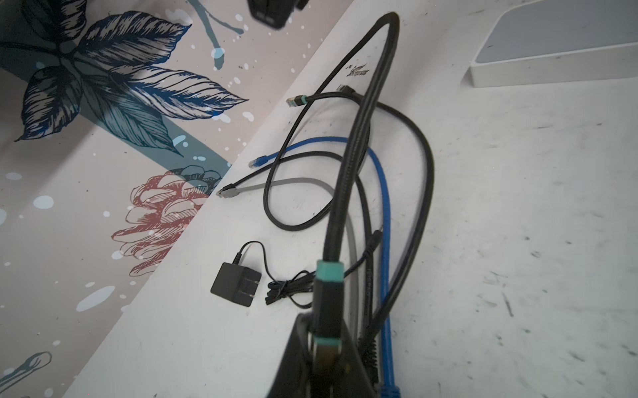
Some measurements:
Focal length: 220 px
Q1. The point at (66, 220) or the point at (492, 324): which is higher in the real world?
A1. The point at (66, 220) is higher.

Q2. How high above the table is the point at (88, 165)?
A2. It's 0.186 meters up.

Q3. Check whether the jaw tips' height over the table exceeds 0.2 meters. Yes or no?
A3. No.

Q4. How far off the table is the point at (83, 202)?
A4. Its height is 0.158 meters.

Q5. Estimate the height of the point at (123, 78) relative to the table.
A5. Its height is 0.227 meters.

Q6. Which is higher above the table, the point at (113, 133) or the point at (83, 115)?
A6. The point at (83, 115) is higher.

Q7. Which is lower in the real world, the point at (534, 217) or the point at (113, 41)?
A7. The point at (534, 217) is lower.

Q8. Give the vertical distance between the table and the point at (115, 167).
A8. Its height is 0.153 meters.

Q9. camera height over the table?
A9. It's 0.169 meters up.

